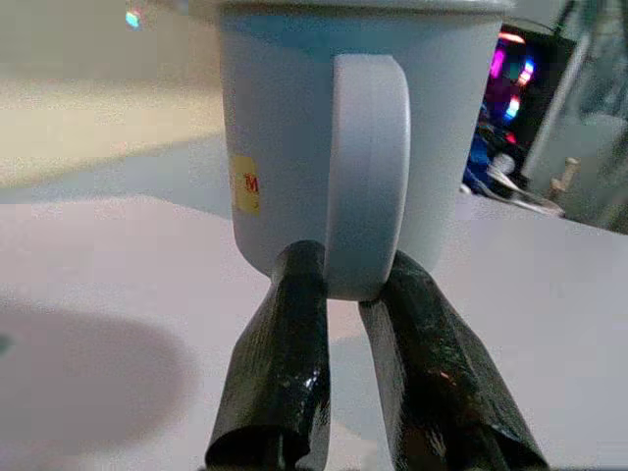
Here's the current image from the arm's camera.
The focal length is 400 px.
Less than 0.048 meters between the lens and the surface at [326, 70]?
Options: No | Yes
No
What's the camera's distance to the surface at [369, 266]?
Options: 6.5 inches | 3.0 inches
3.0 inches
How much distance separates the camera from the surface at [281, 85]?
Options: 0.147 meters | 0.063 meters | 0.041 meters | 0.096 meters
0.096 meters
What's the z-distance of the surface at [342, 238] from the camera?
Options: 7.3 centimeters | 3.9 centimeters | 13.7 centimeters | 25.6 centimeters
7.3 centimeters
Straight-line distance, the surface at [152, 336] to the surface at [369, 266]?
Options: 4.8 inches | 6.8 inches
6.8 inches
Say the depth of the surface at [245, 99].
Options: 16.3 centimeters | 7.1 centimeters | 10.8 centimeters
10.8 centimeters
